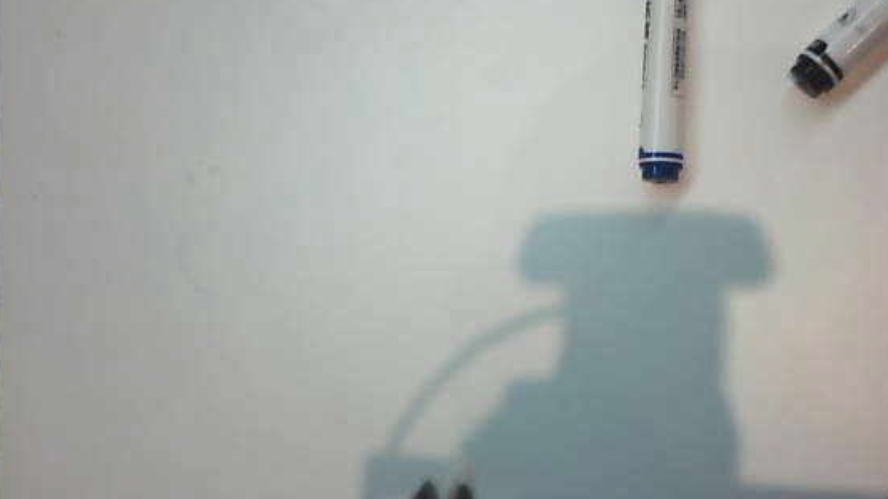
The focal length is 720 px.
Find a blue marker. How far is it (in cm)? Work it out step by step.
Position in the image: (665, 64)
Opposite edges: (647, 9), (688, 10)
Span in pixels = √((688 - 647)² + (10 - 9)²) = 41 px
Physical span ≈ 1.4 cm
Depth = focal length · physical span / span in pixels = 720 · 1.4 / 41 = 24.6 cm
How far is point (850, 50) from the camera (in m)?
0.231
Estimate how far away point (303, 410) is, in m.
0.298
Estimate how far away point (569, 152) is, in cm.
27.1
